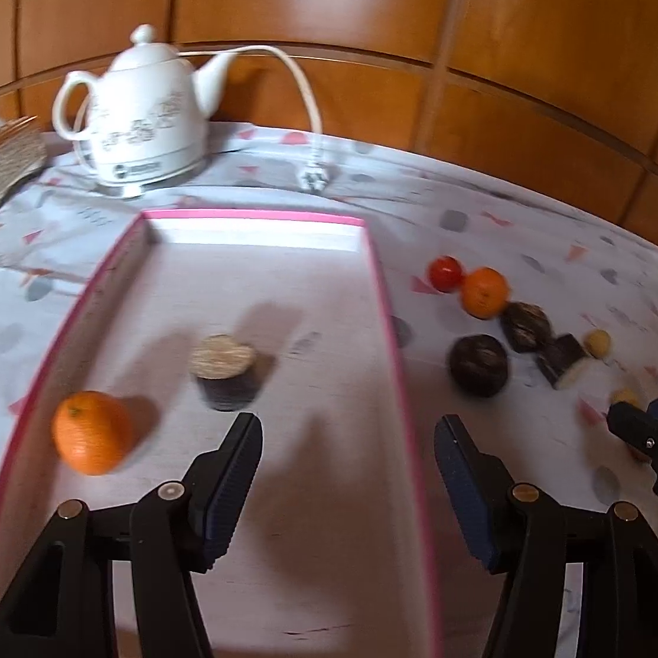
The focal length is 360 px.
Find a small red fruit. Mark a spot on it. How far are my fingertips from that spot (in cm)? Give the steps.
Where the fingertips would meet: at (346, 418), depth: about 13.1 cm
Small red fruit: at (446, 274), depth: about 27.9 cm
Forward = object depth - fingertip depth = 27.9 - 13.1 = 14.8 cm
Right of the fingertips: about 7.9 cm
Down from the fingertips: about -7.4 cm
Distance = sqrt(forward^2 + right^2 + down^2) = sqrt(14.8^2 + 7.9^2 + (-7.4)^2) = 18.3 cm
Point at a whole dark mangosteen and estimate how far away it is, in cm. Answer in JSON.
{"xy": [478, 364], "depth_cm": 21.0}
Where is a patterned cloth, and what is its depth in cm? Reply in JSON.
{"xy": [468, 196], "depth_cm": 43.7}
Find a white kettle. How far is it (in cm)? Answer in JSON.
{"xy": [143, 119], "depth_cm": 29.3}
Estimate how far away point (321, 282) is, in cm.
26.7
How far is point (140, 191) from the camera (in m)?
0.348
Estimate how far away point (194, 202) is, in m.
0.317
